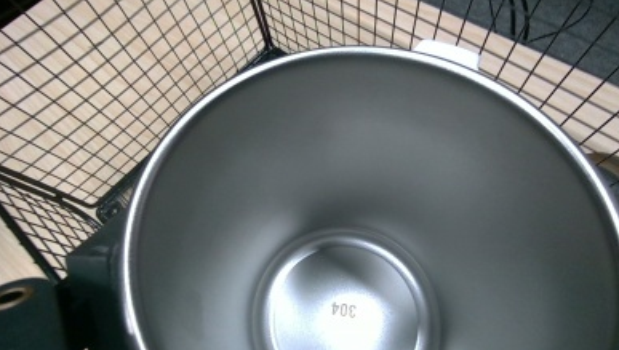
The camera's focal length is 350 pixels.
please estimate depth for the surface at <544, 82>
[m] approx. 0.274 m
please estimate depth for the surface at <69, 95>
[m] approx. 0.322 m
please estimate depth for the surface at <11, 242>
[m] approx. 0.271 m
